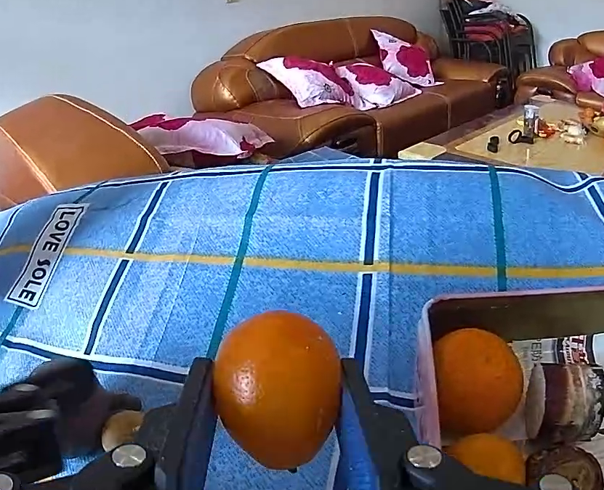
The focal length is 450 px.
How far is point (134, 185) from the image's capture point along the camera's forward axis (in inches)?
13.18

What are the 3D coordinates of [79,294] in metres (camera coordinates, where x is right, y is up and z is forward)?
(-0.145, -0.032, 0.265)

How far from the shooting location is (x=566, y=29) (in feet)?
10.08

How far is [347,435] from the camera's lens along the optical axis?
9.7 cm

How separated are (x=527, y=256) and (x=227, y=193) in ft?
0.65

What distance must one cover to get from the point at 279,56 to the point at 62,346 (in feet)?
7.77

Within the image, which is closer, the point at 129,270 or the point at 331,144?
the point at 129,270

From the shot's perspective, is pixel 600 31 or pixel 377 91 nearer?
pixel 377 91

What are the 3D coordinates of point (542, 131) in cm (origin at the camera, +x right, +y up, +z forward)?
(92.8, 43.5, 150.0)

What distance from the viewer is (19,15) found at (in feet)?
5.24

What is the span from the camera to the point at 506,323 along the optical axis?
0.20 meters

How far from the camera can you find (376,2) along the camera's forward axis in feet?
10.26

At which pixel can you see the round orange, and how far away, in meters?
(278, 387), 0.095 meters

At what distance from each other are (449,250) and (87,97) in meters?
2.22

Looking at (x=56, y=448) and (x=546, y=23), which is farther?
(x=546, y=23)

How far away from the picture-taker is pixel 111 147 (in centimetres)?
97.2

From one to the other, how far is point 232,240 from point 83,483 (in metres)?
0.22

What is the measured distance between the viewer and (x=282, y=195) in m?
0.29
